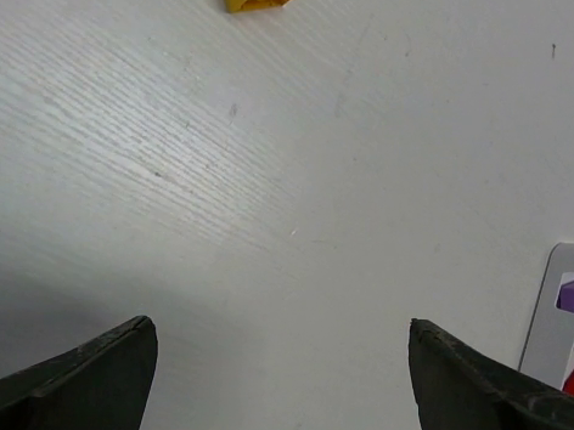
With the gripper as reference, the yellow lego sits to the left.
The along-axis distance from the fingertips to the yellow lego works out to 164 mm.
